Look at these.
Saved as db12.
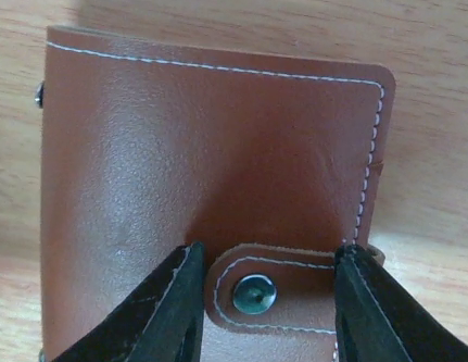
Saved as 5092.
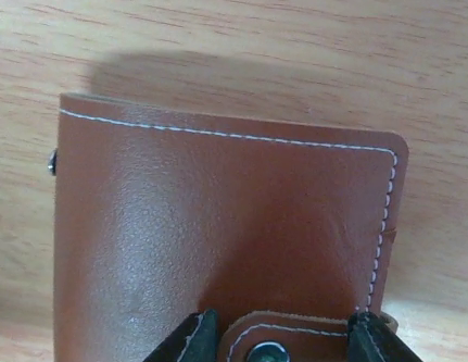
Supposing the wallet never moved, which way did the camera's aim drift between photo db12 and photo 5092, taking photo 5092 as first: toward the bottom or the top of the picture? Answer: the bottom
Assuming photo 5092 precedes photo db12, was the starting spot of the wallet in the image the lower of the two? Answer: yes
